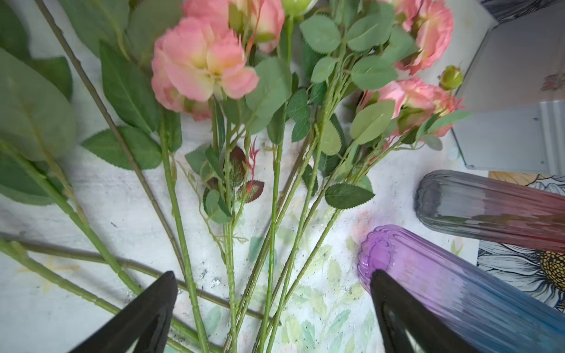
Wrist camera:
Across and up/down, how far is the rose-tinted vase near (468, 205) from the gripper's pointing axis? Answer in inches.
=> Right 11.4 inches / down 3.5 inches
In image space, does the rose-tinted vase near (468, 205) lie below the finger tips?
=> No
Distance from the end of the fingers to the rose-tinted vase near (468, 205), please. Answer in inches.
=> Approx. 13.9 inches
